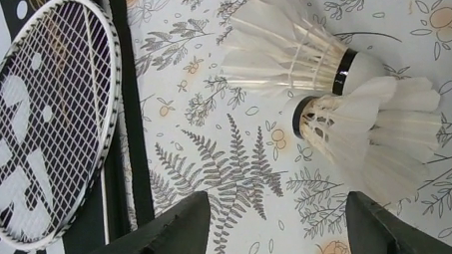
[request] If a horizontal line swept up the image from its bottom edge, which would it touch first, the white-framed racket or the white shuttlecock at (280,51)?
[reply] The white-framed racket.
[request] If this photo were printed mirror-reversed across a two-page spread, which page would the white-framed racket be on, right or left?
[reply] Right.
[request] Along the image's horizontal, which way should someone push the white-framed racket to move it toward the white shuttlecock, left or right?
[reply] Right.
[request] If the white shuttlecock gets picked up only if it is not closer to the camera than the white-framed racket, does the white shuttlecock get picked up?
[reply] No.
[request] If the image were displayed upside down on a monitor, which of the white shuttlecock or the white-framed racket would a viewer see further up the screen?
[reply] The white-framed racket.
